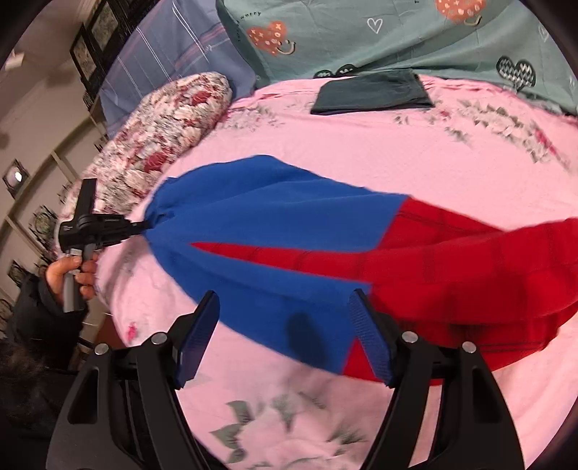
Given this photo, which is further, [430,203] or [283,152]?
[283,152]

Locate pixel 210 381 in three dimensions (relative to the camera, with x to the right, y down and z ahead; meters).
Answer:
(-0.064, 0.123, 0.150)

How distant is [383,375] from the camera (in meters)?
0.067

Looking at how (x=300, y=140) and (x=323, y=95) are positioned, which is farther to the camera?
(x=323, y=95)

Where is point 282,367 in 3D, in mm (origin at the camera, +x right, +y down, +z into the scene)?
(-3, 99, 147)

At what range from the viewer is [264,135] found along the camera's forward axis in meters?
0.455

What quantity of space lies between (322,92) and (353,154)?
0.267m

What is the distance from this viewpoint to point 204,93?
1.954 feet

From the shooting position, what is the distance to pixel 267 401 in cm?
12.9

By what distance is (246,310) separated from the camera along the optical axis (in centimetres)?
18.3

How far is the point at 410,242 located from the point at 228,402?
197mm

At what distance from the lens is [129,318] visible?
23.2cm

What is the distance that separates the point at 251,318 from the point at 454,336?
159 mm

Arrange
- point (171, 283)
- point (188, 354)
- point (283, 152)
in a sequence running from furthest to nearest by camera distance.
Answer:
1. point (283, 152)
2. point (171, 283)
3. point (188, 354)

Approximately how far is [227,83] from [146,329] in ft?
2.607

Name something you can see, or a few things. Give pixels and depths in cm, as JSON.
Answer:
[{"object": "dark folded garment", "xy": [372, 92], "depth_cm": 37.2}, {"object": "floral red-and-white quilt roll", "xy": [162, 134], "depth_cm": 53.4}, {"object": "pink bed sheet", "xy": [397, 151], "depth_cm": 26.9}]

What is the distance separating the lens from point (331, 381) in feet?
0.425

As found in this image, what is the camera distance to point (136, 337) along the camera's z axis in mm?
205
